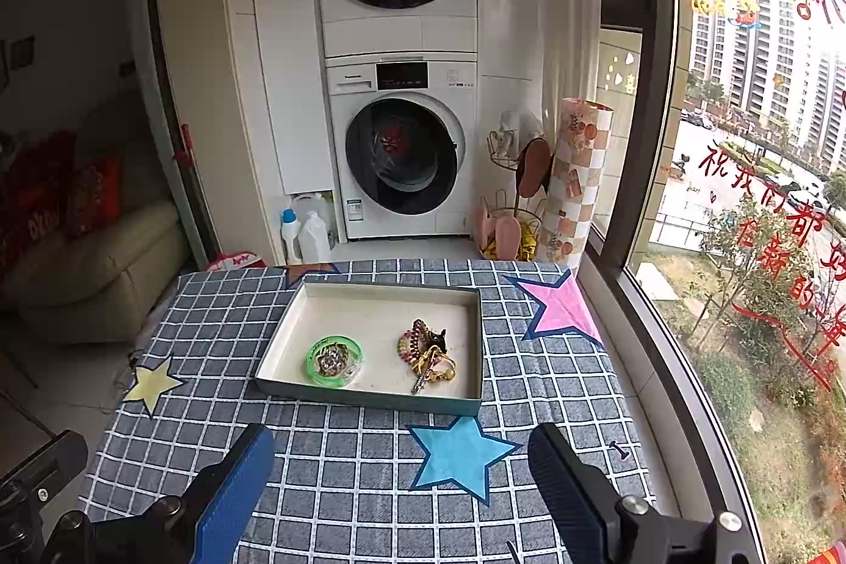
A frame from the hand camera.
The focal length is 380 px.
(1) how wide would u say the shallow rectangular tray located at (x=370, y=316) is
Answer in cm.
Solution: 30.3 centimeters.
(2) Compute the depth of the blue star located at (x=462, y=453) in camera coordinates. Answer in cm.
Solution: 41.2 centimeters.
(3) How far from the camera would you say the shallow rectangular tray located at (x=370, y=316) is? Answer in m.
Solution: 0.581 meters.
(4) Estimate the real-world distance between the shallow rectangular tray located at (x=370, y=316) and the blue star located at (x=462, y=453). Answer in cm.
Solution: 26.2 centimeters.
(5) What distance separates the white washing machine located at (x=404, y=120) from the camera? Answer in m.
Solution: 1.231 meters.
